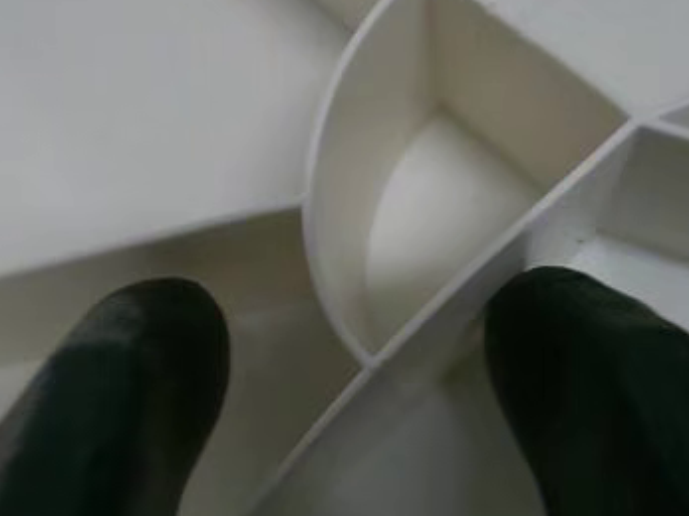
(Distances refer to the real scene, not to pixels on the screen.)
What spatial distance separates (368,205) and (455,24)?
0.092 ft

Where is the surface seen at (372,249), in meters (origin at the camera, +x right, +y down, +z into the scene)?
(0.004, -0.001, 0.117)

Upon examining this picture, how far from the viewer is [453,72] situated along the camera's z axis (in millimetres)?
115

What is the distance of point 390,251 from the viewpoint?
0.116 metres

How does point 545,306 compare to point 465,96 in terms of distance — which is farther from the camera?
point 465,96

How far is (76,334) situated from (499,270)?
0.049 meters

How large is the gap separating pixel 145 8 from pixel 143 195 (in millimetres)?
40

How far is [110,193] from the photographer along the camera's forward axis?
0.135m

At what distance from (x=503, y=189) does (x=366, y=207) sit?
0.064 ft

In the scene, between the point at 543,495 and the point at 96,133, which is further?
the point at 96,133

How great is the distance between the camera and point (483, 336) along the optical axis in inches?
4.22

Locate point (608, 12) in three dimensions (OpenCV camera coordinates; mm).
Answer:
(40, -37, 125)

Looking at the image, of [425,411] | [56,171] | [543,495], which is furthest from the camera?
[56,171]

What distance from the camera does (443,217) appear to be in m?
0.115

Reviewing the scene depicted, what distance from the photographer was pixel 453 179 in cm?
11.8

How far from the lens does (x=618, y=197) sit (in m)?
0.103

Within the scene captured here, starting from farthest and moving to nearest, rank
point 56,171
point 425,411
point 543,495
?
point 56,171
point 425,411
point 543,495

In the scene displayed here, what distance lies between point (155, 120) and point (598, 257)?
3.00 inches

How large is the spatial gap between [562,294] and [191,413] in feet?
0.133

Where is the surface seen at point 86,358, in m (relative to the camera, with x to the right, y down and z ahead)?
(-0.023, 0.009, 0.072)

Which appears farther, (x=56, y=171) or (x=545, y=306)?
(x=56, y=171)

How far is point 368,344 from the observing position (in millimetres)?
106

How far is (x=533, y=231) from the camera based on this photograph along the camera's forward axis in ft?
0.327
